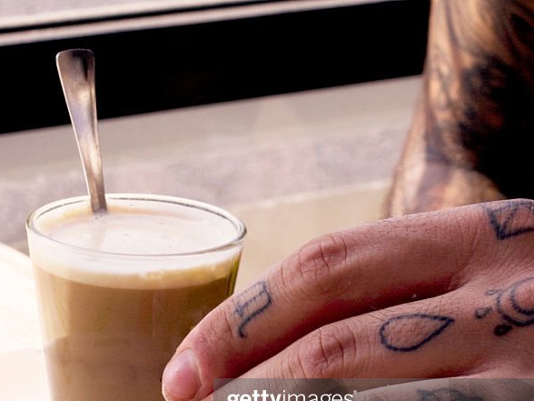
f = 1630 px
The metal spoon at (83, 118) and the glass cup of coffee at (121, 319) are 0.068 m apart.
Looking through the camera, the glass cup of coffee at (121, 319) is about 0.452 m away.
